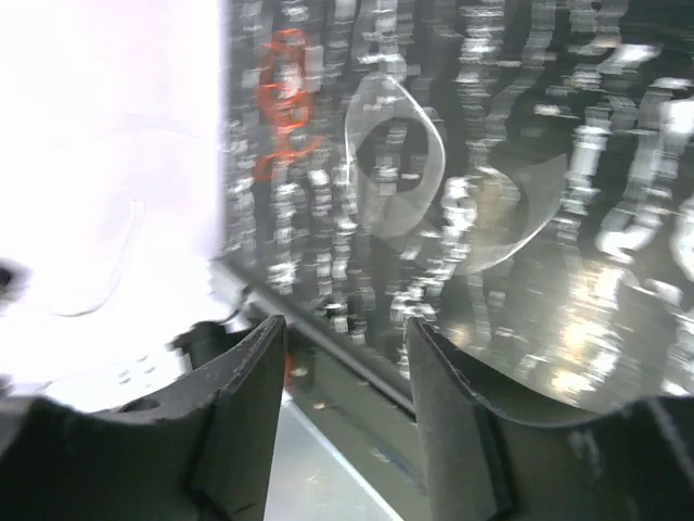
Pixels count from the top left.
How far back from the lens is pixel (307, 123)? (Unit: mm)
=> 534 mm
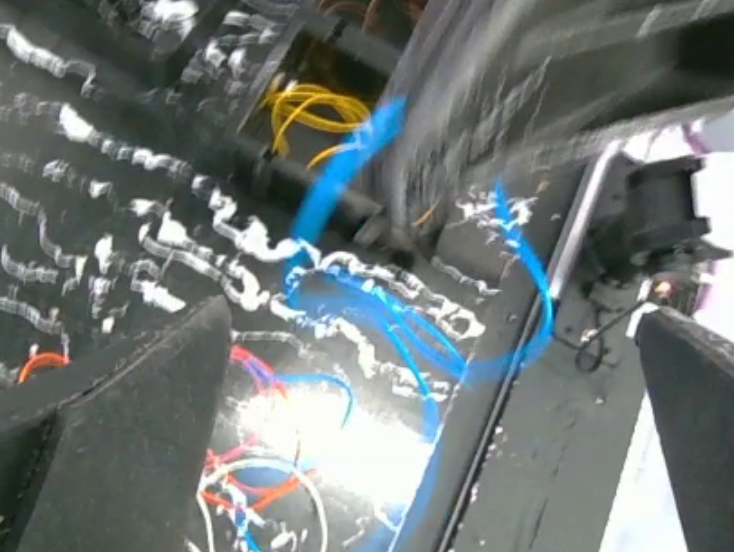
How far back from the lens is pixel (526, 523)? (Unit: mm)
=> 559 mm
